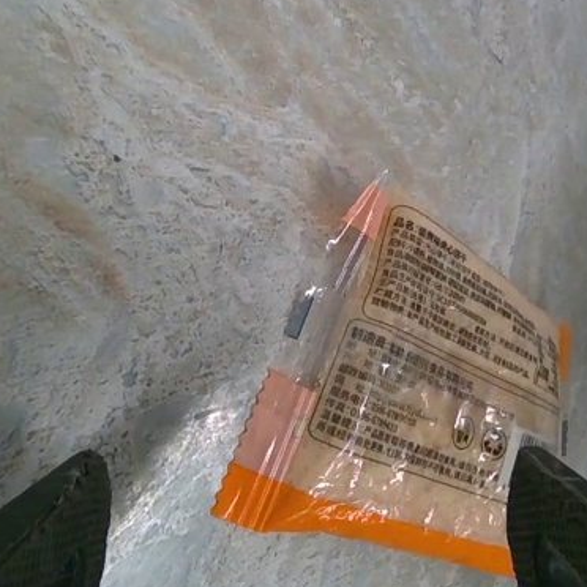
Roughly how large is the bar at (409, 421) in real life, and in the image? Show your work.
True size ≈ 7.1 cm
Opposite edges: (362, 540), (476, 254)
Size in pixels = √((476 − 362)² + (540 − 254)²) = 308 px
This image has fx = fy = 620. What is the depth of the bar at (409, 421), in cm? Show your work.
Depth = focal length × true size / size in pixels = 620 × 7.1 / 308 = 14.3 cm
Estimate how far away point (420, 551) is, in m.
0.144
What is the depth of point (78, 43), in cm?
10.7
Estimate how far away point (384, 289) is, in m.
0.134
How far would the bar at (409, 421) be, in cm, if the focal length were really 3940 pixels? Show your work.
Depth = focal length × true size / size in pixels = 3940 × 7.1 / 308 = 90.8 cm
